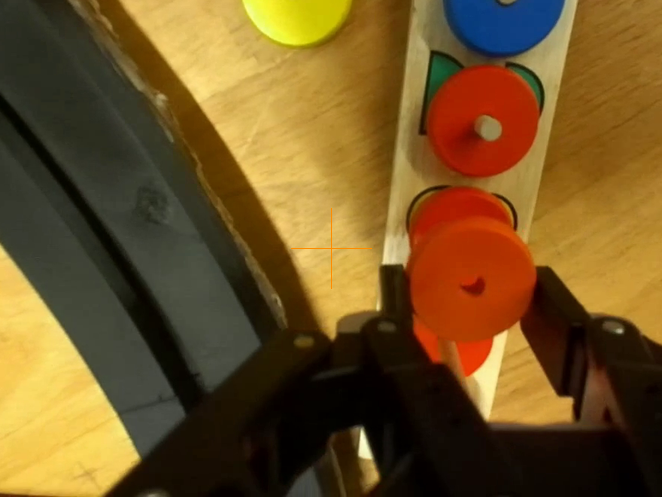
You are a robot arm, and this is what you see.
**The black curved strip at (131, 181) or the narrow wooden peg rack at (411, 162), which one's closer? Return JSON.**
{"answer": "black curved strip"}

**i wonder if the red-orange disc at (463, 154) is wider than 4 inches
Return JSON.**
{"answer": false}

